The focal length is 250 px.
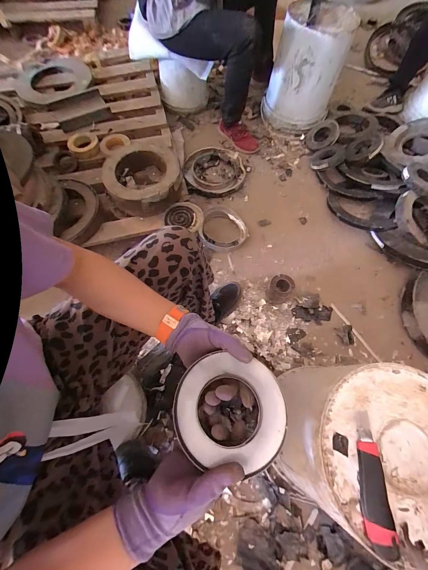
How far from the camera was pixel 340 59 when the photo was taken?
0.92m

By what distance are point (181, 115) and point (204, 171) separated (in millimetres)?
332

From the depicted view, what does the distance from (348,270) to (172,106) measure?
1149 mm

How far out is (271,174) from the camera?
45.28 inches

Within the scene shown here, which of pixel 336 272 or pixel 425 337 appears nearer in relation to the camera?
pixel 425 337

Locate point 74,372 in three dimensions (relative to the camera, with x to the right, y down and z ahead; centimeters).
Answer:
(-24.7, 15.5, 43.5)

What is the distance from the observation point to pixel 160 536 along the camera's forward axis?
0.895 ft

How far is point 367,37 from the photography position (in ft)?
4.60

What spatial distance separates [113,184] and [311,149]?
92.5 centimetres

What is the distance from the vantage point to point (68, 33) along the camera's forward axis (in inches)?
49.63

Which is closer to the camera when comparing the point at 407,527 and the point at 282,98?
the point at 407,527

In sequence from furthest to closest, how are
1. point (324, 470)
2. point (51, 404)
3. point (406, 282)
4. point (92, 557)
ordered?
point (406, 282)
point (324, 470)
point (51, 404)
point (92, 557)

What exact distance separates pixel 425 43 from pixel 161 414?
1.97 metres

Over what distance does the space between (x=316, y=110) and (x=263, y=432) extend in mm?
1342

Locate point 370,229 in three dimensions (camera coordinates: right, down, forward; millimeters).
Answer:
(612, -215, 961)

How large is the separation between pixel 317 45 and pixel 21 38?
4.864ft

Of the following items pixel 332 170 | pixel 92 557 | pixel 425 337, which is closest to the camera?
pixel 92 557

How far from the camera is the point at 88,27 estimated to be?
1.26 metres

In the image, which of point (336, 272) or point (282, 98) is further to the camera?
point (282, 98)

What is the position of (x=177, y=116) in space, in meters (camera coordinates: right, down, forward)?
(-0.180, -0.826, 1.207)

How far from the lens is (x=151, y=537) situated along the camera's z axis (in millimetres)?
271

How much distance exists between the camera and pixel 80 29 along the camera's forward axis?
1.24 meters

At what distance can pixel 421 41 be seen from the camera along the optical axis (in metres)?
1.16
